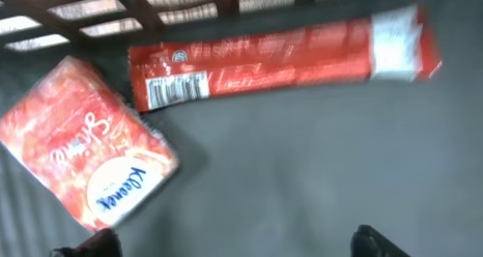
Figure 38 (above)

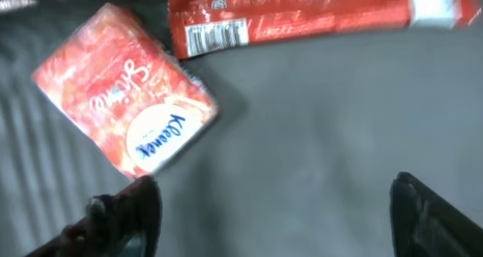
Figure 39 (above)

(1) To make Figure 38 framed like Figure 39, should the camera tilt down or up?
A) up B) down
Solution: B
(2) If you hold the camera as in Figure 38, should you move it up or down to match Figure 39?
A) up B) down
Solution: B
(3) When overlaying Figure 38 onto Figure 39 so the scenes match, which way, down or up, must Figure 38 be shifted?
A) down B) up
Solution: B
